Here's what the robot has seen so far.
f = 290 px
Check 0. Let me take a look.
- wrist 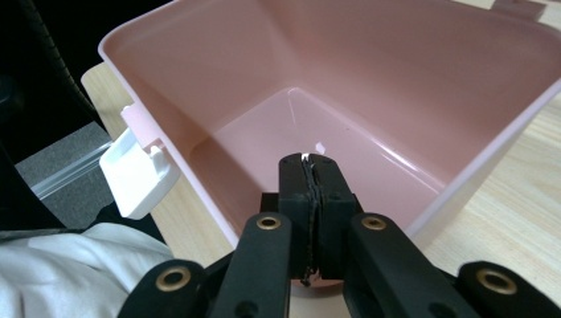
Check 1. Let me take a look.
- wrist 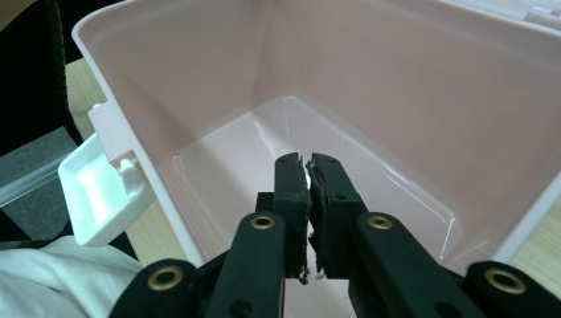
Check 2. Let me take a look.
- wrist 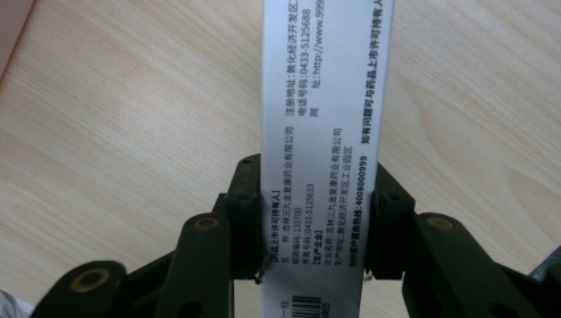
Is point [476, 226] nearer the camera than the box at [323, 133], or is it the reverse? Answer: the box at [323, 133]
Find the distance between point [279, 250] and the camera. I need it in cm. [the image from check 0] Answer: 6.1 centimetres
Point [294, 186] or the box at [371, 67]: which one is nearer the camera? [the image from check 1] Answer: point [294, 186]
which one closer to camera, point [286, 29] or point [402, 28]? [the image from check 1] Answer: point [402, 28]
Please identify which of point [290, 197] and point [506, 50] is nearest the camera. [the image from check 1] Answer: point [290, 197]
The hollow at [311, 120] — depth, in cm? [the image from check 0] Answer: 28.6 centimetres
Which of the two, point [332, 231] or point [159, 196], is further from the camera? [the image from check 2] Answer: point [159, 196]
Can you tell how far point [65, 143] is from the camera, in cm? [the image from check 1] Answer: 123.2 centimetres
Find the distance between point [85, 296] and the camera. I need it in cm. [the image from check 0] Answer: 20.7 centimetres
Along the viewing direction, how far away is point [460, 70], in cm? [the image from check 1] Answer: 15.4 centimetres
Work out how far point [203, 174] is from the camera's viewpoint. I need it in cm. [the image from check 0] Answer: 26.6 centimetres
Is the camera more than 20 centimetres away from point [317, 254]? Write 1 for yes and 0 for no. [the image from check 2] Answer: 0
